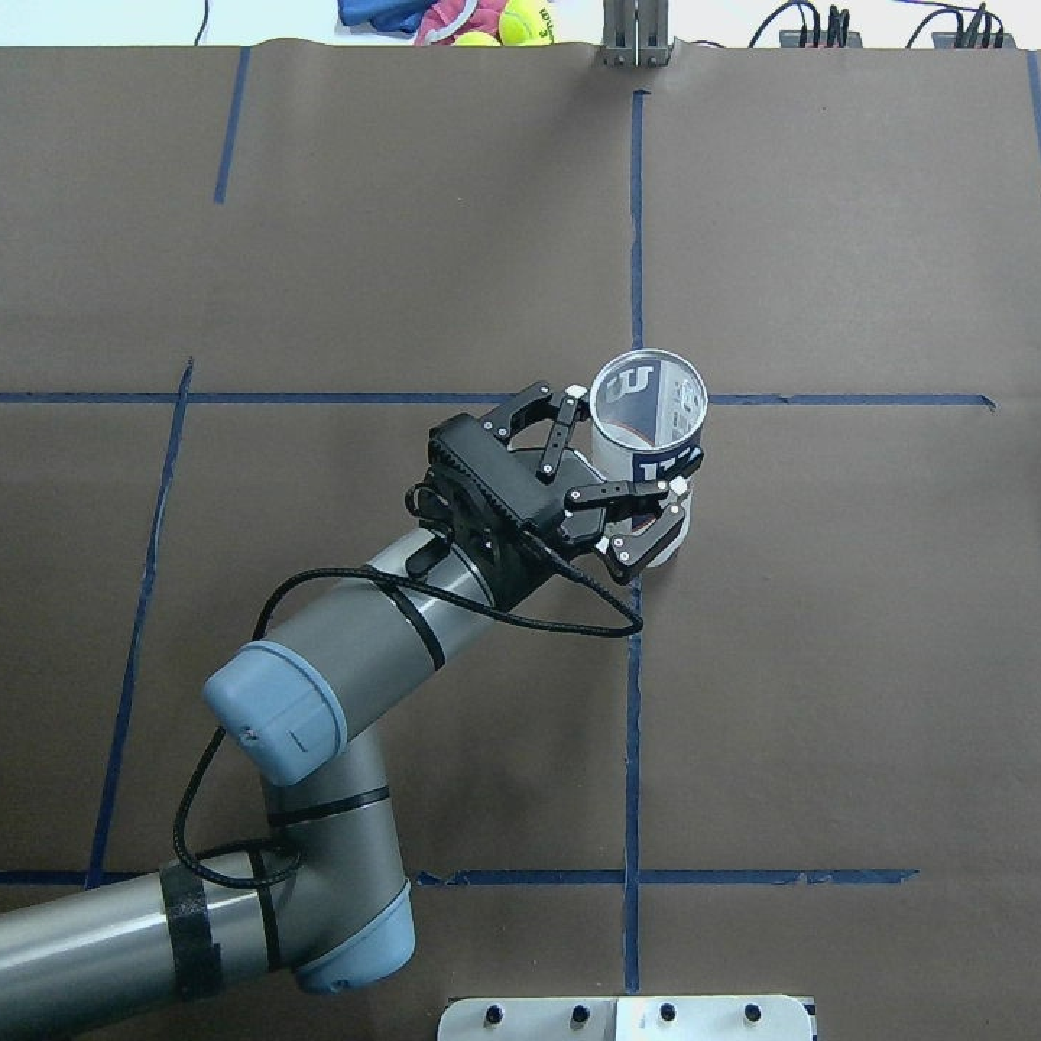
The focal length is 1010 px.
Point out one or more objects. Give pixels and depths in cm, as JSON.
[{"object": "aluminium frame post", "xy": [635, 32], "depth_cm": 99.2}, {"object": "spare tennis ball on desk", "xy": [522, 22], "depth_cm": 111.1}, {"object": "blue cloth", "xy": [404, 16], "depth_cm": 117.4}, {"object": "pink cloth", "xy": [437, 18], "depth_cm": 116.8}, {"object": "black power strip", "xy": [794, 26], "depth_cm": 114.8}]
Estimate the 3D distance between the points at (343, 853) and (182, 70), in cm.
83.0
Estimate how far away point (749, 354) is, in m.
0.912
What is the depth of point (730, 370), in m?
0.904
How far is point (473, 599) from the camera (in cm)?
58.1
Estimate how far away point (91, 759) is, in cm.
78.4
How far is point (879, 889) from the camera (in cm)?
75.7
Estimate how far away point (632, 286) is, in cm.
93.6
